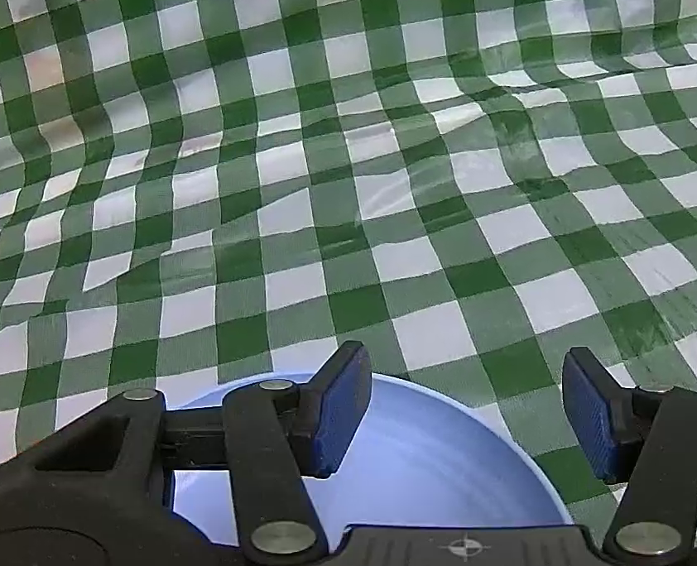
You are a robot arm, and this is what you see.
Which one is closer to the lens, the plate seen at [424, 478] or the surface at [495, 202], in this image? Use a full sentence. Of the two, the plate seen at [424, 478] and the surface at [495, 202], the one nearest the camera is the plate seen at [424, 478].
Checking: how far is the surface at [40, 60] from my camera right now, in centimeters? Use a full sentence. The distance from the camera to the surface at [40, 60] comes out to 42.9 centimetres.
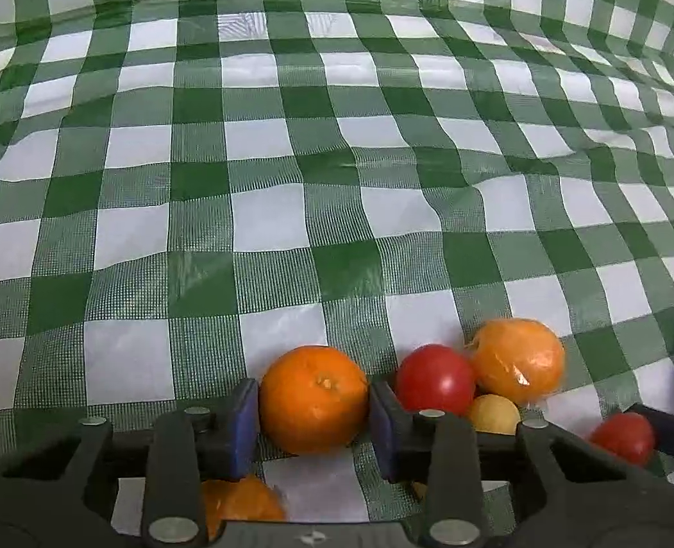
Which one is closer to the lens, the orange seen at [314, 400] or the surface at [630, 252], in this image? Use a full sentence. Of the two, the orange seen at [314, 400] and the surface at [630, 252], the one nearest the camera is the orange seen at [314, 400].
Checking: how far is the surface at [177, 482] from my camera right now, in centimeters? Use a full sentence. The distance from the camera to the surface at [177, 482] comes out to 7.0 centimetres.
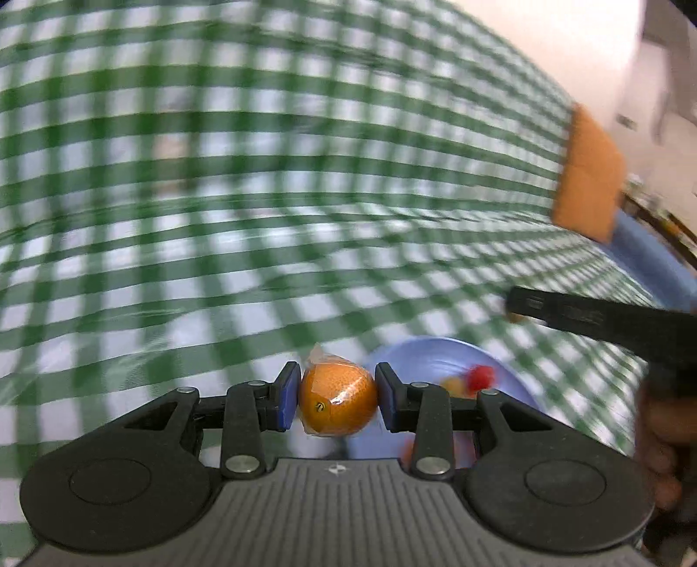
Checking: how far is the pale blue plate seen at [428, 353] from my camera right now, in centimeters? Use a full sentence. The distance from the camera to the pale blue plate seen at [428, 353] comes out to 28.4 centimetres.
